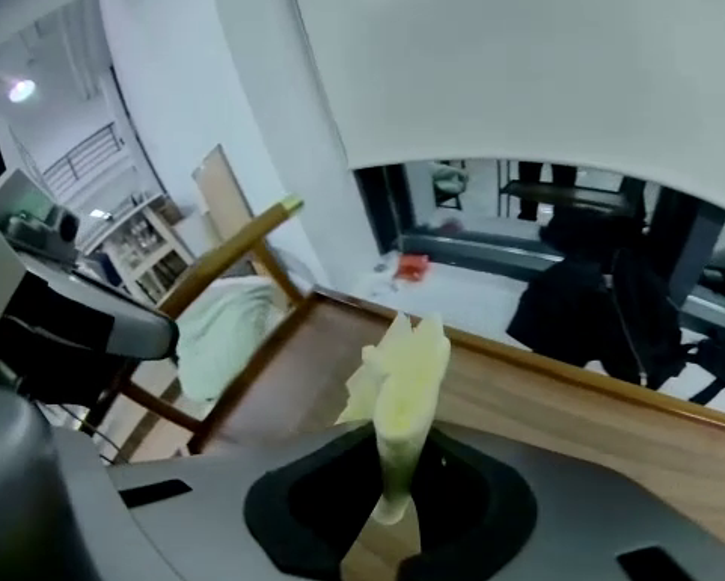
> Give me the depth of the spot at 193,224.
131.4 centimetres
> how far past the spot at 210,417 is the spot at 202,379, depth-wise
33.0 centimetres
> How far does the spot at 288,189 lie from the point of view of this shot?
58.0 centimetres
> Depth reading at the spot at 241,122?
50.6 centimetres
> Is the spot at 489,127 or the spot at 199,212 the nearer one?
the spot at 489,127
